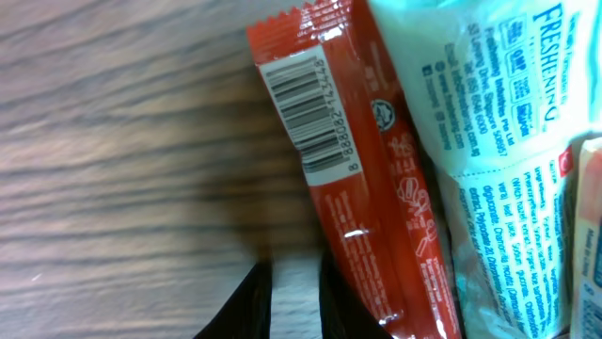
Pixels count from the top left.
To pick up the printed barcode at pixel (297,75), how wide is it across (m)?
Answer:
Somewhere near 0.014 meters.
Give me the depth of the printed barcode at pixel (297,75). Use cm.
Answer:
The printed barcode at pixel (297,75) sits about 6.9 centimeters away.
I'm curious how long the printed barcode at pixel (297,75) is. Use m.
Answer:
I'd guess 0.031 meters.
